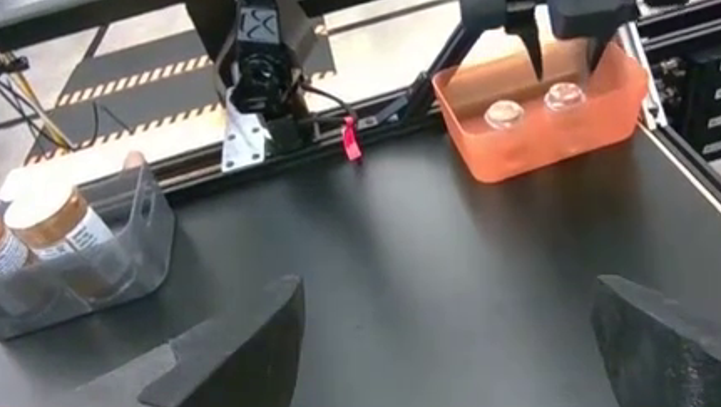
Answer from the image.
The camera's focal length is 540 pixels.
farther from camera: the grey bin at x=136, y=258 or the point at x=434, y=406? The grey bin at x=136, y=258
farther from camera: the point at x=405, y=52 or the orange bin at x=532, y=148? The point at x=405, y=52
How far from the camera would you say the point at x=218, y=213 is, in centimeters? About 59.6 cm
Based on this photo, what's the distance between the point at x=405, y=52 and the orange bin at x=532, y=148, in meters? About 2.006 m
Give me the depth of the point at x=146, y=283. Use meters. About 0.525 m
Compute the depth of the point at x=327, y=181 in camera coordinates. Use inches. About 23.1 in
